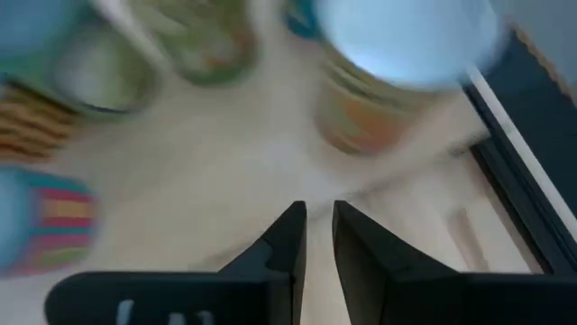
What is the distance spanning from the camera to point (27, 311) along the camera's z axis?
187mm

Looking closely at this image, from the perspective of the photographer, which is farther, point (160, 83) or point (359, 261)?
point (160, 83)

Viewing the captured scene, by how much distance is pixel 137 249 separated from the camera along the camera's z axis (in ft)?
0.635

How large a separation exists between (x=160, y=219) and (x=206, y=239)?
1.35 inches

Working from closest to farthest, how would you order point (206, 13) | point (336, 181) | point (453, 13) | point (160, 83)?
point (453, 13) → point (206, 13) → point (336, 181) → point (160, 83)

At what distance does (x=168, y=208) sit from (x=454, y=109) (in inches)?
8.34

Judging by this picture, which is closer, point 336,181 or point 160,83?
point 336,181

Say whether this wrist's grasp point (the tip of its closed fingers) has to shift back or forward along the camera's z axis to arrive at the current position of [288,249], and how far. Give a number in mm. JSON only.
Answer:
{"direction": "back", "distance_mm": 40}

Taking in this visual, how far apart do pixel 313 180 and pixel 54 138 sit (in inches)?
6.97

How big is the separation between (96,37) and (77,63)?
0.055ft

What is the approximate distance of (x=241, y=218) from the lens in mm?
196

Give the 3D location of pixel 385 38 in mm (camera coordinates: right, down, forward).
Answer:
(35, -48, 110)

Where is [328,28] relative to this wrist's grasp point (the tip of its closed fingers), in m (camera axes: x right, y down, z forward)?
(0.004, -0.072, 0.005)

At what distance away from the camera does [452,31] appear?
109 mm

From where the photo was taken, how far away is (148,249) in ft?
0.635

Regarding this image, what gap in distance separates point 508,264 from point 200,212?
0.236 metres

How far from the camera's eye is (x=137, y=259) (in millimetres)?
192

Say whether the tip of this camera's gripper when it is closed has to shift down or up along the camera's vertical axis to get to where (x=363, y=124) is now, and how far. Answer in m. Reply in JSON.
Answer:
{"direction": "up", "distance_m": 0.040}

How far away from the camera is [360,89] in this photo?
4.87 inches

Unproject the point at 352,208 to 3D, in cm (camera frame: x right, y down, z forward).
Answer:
(2.0, 1.5, 9.7)

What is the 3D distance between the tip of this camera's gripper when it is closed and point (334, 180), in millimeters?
93

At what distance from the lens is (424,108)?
0.124 m

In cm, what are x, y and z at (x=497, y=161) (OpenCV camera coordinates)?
(16.4, -0.3, 23.3)

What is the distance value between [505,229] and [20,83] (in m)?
0.344

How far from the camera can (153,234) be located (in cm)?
19.6

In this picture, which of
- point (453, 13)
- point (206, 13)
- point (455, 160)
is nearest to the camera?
point (453, 13)

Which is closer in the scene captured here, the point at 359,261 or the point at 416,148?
the point at 359,261
